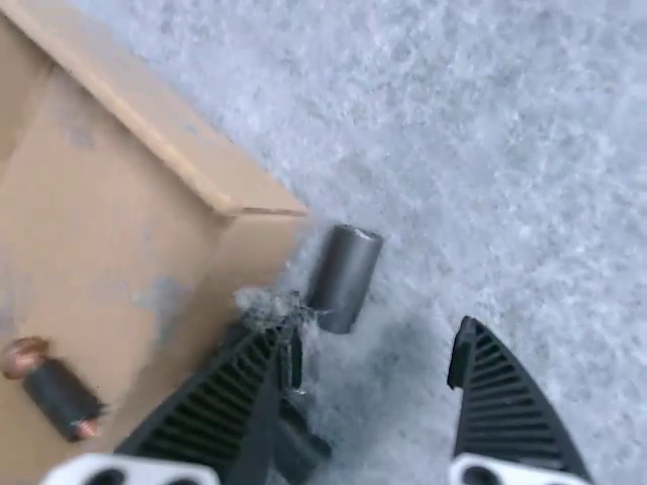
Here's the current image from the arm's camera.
1. Can you measure the dark sleeve @ column 344, row 265 to pixel column 137, row 261 (millimeters)? Answer in JSON.
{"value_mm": 104}
2. From the camera's point of view, is the dark sleeve @ column 344, row 265 or pixel column 503, row 416 farther away? Answer in JSON.
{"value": "dark sleeve @ column 344, row 265"}
3. What's the range from the camera to pixel column 595, row 450 (millimeters)? Answer in JSON.
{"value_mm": 130}
4. Which lies at a shorter distance from the camera: pixel column 602, row 75 or pixel column 137, row 261? Answer in JSON.
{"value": "pixel column 602, row 75"}
